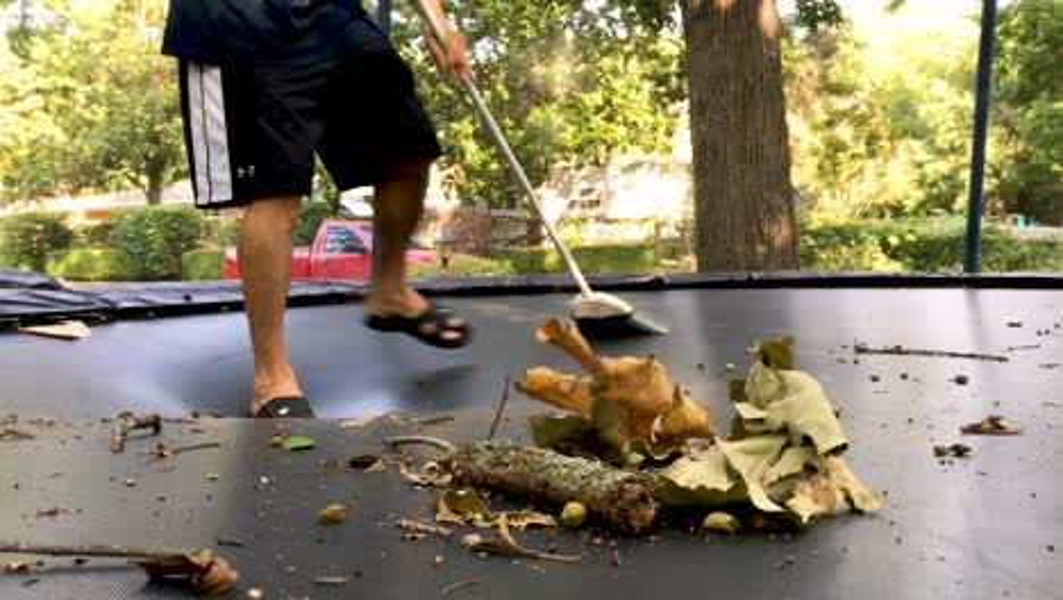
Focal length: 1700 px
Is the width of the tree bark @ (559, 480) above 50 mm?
yep

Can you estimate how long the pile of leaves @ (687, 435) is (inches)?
20.6 in

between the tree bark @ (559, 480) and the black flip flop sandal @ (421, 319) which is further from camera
the black flip flop sandal

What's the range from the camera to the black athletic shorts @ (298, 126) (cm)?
332.3 cm

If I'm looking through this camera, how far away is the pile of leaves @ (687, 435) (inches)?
95.9 in

